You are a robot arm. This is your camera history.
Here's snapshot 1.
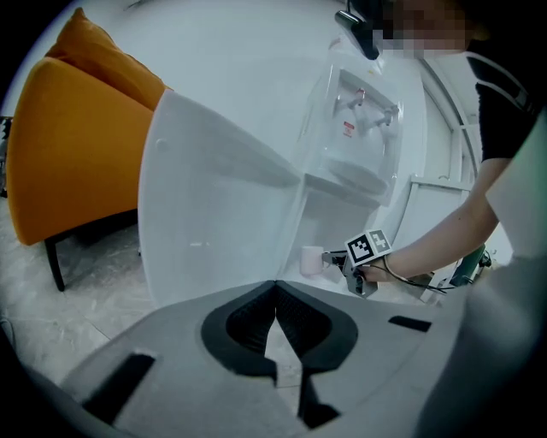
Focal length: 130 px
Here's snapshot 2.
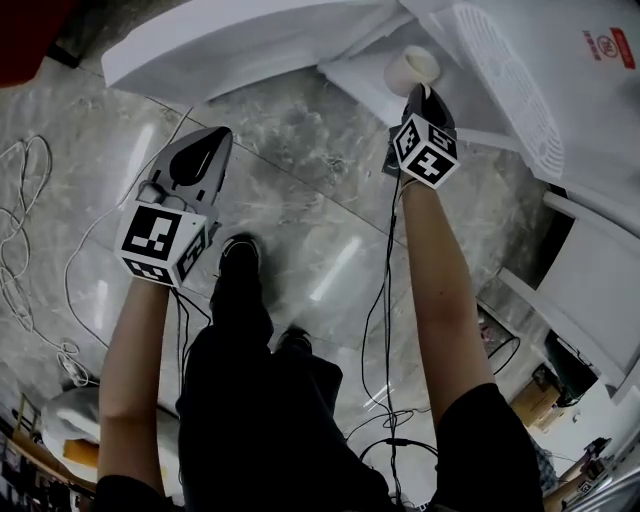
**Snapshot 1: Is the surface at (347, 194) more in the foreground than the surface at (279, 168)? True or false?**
False.

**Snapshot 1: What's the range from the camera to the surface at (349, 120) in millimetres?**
Looks like 285 mm.

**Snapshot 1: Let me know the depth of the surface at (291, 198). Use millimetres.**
That's 307 mm.

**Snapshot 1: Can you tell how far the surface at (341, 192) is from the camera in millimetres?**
Close to 330 mm.

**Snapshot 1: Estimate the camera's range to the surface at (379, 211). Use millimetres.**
Roughly 358 mm from the viewpoint.

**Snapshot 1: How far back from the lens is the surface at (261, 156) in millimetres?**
It's roughly 169 mm from the lens.

